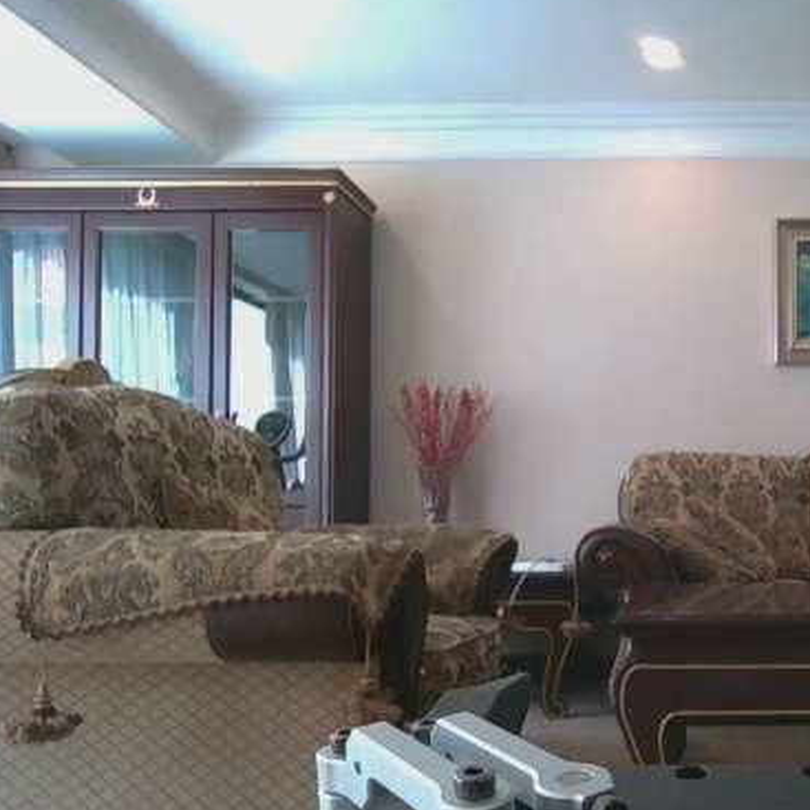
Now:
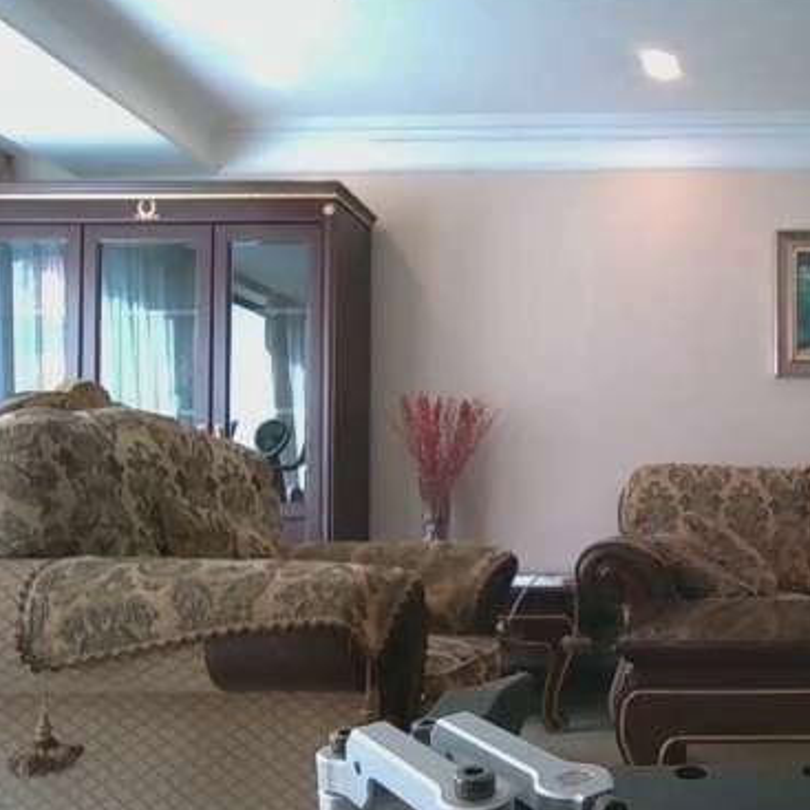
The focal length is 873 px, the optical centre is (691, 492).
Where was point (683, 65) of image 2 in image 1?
[683, 52]
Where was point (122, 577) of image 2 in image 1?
[122, 547]
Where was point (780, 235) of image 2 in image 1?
[780, 223]
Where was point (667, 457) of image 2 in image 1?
[667, 446]
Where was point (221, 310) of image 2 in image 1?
[222, 297]
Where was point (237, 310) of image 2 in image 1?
[237, 300]
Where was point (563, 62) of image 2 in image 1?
[563, 50]
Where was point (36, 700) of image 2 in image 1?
[36, 671]
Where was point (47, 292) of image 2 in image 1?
[47, 280]
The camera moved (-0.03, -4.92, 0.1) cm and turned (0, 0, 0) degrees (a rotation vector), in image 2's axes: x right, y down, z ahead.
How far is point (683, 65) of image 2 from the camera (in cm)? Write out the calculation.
Same point in image 1: (683, 52)
Lens distortion: small
Corrected for the turn = (683, 52) rotated by (0, 0, 0) degrees = (683, 52)
Parallax in y = 52 − 65 = -13 px
Pixels from centre = 52 − 492 = -440 px
Depth = (focal length × move down − pixels from centre × move ahead) ÷ parallax = (873 × (-4.92) − (-440) × 0.1) ÷ (-13) = (-4295.16 − (-44)) ÷ (-13) = -4251.16 ÷ (-13) = 327.0 cm
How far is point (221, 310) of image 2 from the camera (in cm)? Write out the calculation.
Same point in image 1: (222, 297)
Lens distortion: small
Corrected for the turn = (222, 297) rotated by (0, 0, 0) degrees = (222, 297)
Parallax in y = 297 − 310 = -13 px
Pixels from centre = 297 − 492 = -195 px
Depth = (focal length × move down − pixels from centre × move ahead) ÷ parallax = (873 × (-4.92) − (-195) × 0.1) ÷ (-13) = (-4295.16 − (-19.5)) ÷ (-13) = -4275.66 ÷ (-13) = 328.9 cm
